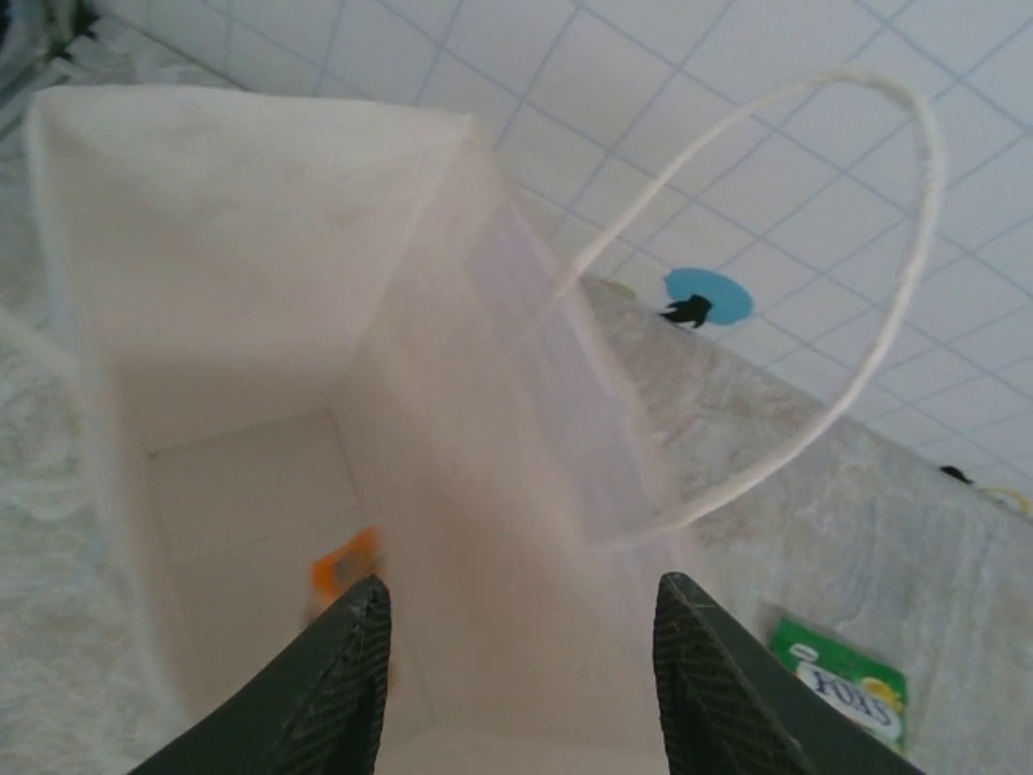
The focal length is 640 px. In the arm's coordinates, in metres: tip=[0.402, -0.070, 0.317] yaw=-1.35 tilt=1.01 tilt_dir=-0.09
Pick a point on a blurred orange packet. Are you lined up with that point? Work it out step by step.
Blurred orange packet: pixel (344, 570)
Spot straight below the gripper: (278, 675)
Error right in the picture ~ 0.024 m
Error up in the picture ~ 0.054 m
Picture right, in the arm's axes = (cos(yaw), sin(yaw)) = (cos(-1.35), sin(-1.35)) = (0.219, -0.976)
Picture up, in the arm's axes = (-sin(yaw), cos(yaw)) = (0.976, 0.219)
Move = error right * picture right + error up * picture up = 0.024 * (0.219, -0.976) + 0.054 * (0.976, 0.219) = (0.058, -0.012) m
Target = tip + move = (0.402, -0.070) + (0.058, -0.012) = (0.460, -0.082) m
Distance to move = sqrt(0.058**2 + (-0.012)**2) = 0.059 m
Lined up (within 0.02 m)? 0.059 >= 0.02, so no
